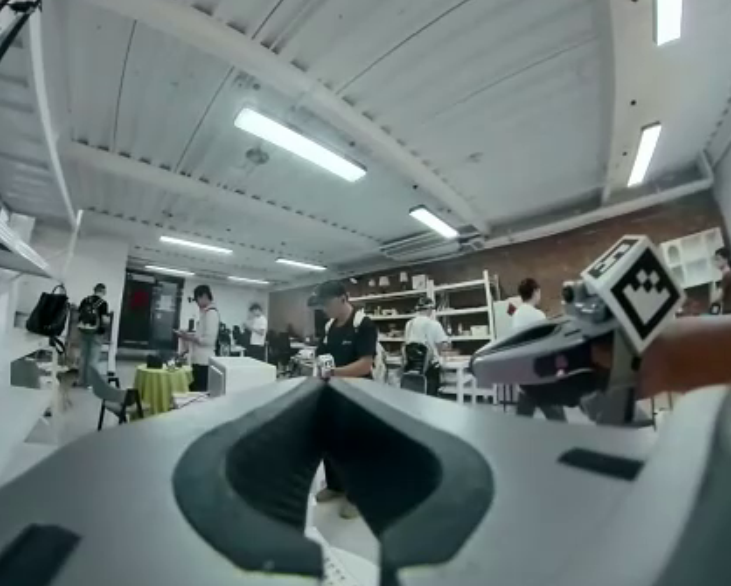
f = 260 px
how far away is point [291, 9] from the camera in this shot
93 centimeters
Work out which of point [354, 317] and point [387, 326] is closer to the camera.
point [354, 317]
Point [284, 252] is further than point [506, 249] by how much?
87 centimeters
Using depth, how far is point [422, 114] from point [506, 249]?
326 centimeters
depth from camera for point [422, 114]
193 centimeters
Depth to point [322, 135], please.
211 centimeters
